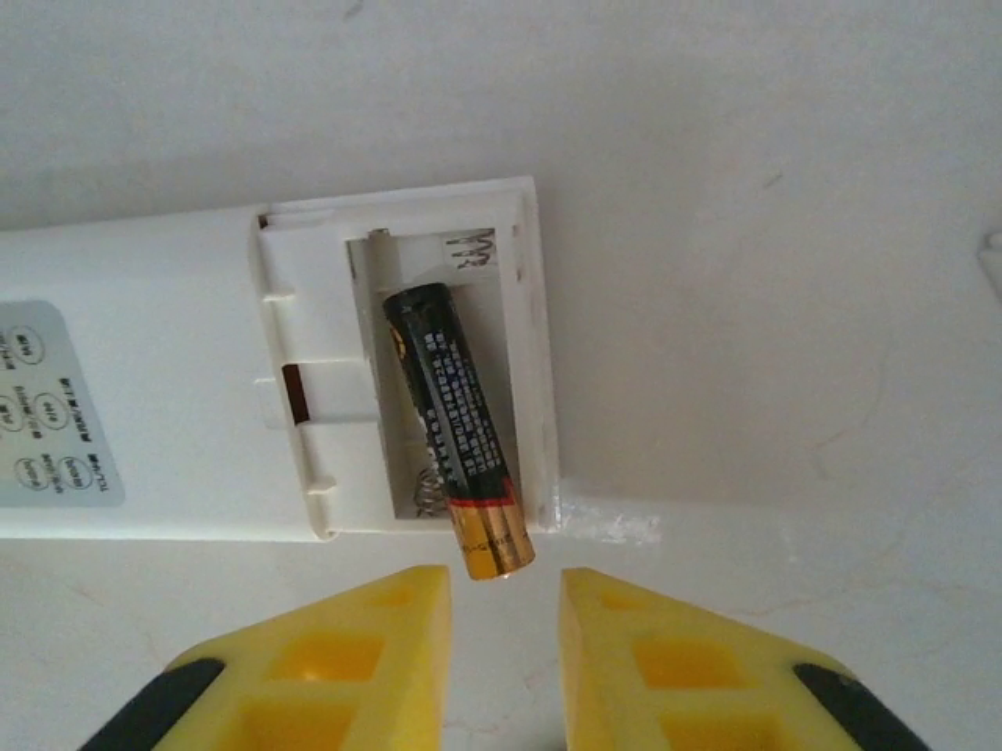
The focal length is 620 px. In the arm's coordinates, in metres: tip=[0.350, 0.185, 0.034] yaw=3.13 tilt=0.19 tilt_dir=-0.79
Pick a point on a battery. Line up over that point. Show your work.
Battery: at (450, 415)
Going straight down, the gripper lands at: (506, 595)
Error right in the image ≈ -0.008 m
Error up in the image ≈ 0.028 m
Image right, in the arm's axes = (cos(yaw), sin(yaw)) = (cos(3.13), sin(3.13)) = (-1.000, 0.012)
Image up, in the arm's axes = (-sin(yaw), cos(yaw)) = (-0.012, -1.000)
Move = error right × image right + error up × image up = -0.008 × (-1.000, 0.012) + 0.028 × (-0.012, -1.000) = (0.008, -0.028) m
Goal = tip + move = (0.350, 0.185) + (0.008, -0.028) = (0.358, 0.157) m
Distance to move = √(0.008² + (-0.028)²) = 0.029 m
Lined up already (within 0.02 m)? 0.029 ≥ 0.02, so no
